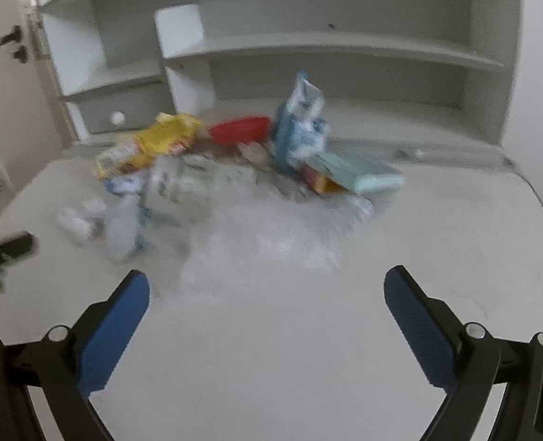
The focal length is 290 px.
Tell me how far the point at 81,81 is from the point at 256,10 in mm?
389

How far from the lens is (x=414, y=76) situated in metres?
0.46

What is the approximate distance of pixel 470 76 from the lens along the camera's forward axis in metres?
0.40

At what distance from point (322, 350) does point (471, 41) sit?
0.54 meters

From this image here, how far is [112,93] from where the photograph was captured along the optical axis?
0.45 metres

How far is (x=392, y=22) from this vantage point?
0.39 meters

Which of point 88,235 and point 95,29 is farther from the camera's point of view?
point 95,29

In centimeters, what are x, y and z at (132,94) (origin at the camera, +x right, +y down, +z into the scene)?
(-25.0, -22.2, 44.6)

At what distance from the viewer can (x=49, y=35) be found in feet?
1.14

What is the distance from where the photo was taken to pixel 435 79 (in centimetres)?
44.5

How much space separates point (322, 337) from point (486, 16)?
522 millimetres

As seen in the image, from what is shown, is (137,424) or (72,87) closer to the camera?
(137,424)

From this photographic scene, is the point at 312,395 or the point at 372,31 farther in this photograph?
the point at 372,31

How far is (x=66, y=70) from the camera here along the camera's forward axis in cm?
42.2

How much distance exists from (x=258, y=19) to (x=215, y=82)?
0.514ft

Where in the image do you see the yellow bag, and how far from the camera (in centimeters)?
(158, 145), 37.2 centimeters

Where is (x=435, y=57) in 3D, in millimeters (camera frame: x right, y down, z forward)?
(228, -219, 309)

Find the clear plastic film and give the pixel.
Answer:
(266, 237)

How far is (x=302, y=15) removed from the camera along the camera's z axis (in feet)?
1.35
